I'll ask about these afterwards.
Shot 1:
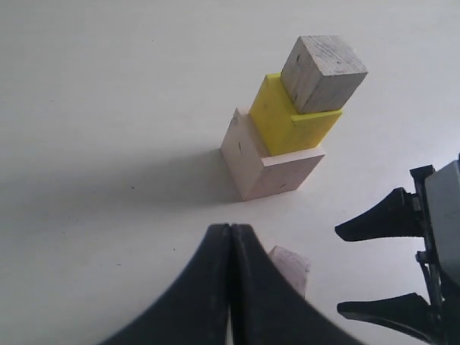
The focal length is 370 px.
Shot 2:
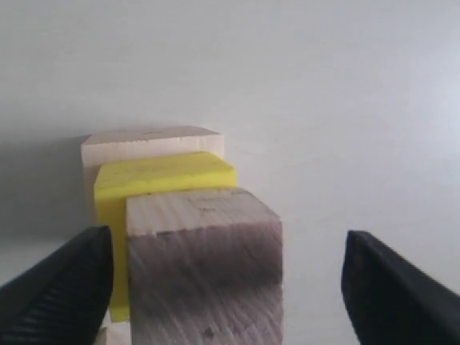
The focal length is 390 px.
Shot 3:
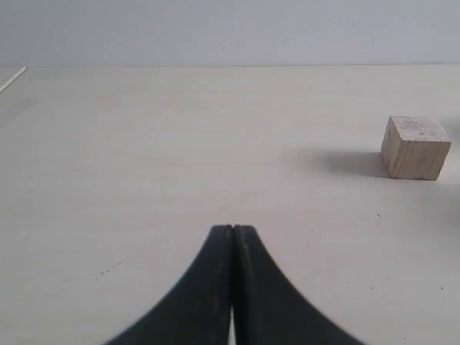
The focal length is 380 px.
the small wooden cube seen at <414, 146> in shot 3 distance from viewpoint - 38.4 centimetres
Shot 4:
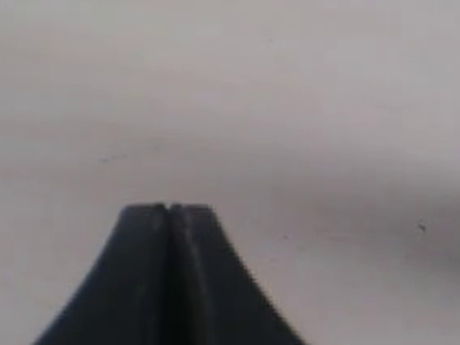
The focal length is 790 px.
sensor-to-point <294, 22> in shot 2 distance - 31.3 centimetres
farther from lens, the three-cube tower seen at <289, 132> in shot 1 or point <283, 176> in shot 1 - Point <283, 176> in shot 1
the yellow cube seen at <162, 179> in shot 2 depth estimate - 16.8 centimetres
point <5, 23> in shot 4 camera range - 44.5 centimetres
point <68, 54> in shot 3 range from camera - 64.6 centimetres
